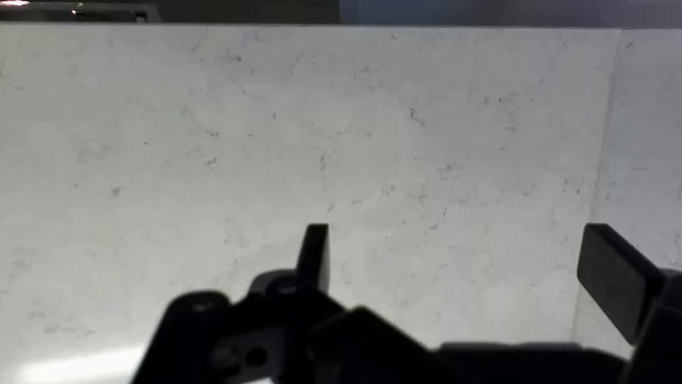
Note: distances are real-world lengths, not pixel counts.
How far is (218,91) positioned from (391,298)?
0.204 m

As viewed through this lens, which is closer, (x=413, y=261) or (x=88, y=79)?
(x=88, y=79)

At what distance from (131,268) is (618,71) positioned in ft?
1.257

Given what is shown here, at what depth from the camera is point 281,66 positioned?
29.7 cm

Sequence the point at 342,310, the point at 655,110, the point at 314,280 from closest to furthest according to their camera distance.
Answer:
the point at 342,310, the point at 314,280, the point at 655,110

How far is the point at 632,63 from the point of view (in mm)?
340

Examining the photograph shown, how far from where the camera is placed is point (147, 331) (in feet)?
1.090

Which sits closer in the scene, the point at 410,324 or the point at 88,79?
the point at 88,79

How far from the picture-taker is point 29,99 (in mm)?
271

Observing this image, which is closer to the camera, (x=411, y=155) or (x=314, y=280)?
(x=314, y=280)

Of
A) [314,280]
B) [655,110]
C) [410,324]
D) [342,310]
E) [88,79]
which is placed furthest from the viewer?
[410,324]

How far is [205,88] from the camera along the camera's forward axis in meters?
0.291

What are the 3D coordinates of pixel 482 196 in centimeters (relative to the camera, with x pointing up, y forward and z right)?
(-0.3, 36.0, 11.1)

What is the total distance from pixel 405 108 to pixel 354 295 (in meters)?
0.149

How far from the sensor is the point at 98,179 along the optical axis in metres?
0.293

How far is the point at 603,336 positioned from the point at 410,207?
0.210m

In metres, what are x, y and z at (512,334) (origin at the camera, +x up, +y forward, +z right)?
(-0.129, 0.414, 0.155)

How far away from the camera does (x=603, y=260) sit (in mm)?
139

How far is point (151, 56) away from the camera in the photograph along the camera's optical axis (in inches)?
11.00

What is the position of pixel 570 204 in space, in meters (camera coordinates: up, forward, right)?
(-0.011, 0.381, 0.193)

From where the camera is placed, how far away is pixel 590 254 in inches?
5.84

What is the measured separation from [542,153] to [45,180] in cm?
34.3

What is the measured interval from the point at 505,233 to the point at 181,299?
31.7 cm
